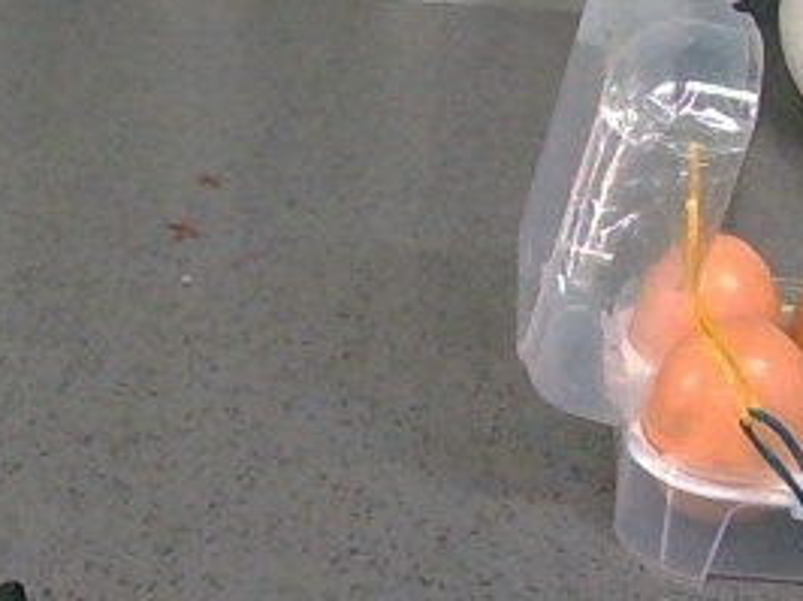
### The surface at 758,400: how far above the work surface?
5.1 cm.

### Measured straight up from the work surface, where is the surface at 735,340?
5.9 cm.

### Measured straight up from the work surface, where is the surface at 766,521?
2.3 cm.

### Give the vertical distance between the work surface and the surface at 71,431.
0.0 cm.

